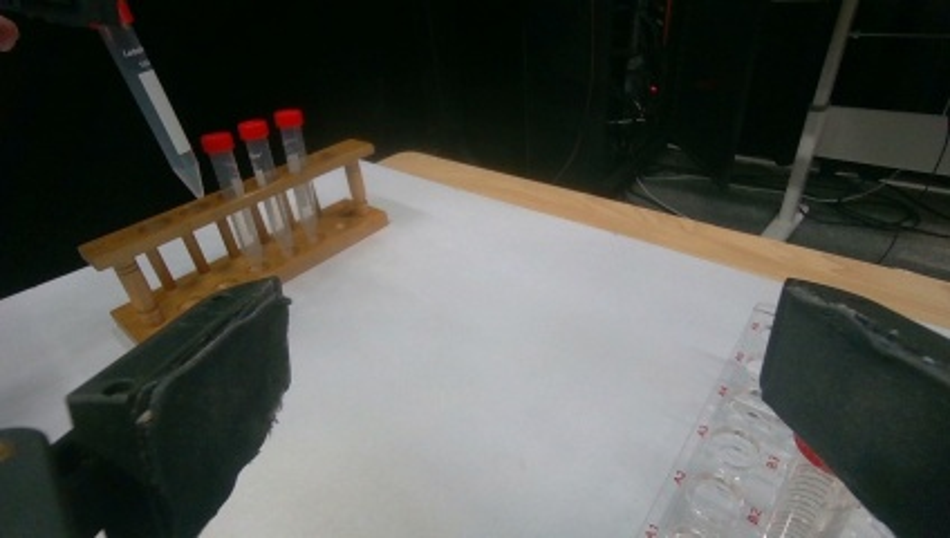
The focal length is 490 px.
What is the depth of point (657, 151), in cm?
203.3
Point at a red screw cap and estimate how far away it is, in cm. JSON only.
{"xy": [287, 117], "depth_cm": 39.5}
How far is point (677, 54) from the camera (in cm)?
190.3
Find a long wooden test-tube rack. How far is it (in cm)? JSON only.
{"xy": [350, 218], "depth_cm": 48.6}
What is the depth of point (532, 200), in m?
0.561
